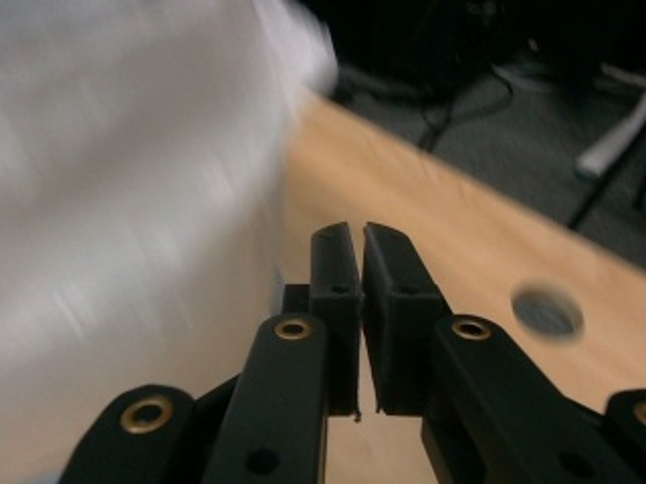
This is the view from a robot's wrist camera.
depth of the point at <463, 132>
It's roughly 150 cm from the lens.
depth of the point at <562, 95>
It's roughly 166 cm from the lens.
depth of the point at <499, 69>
It's roughly 179 cm from the lens.
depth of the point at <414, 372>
It's roughly 8 cm from the lens.
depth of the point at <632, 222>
It's roughly 121 cm from the lens.
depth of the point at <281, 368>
It's roughly 6 cm from the lens.
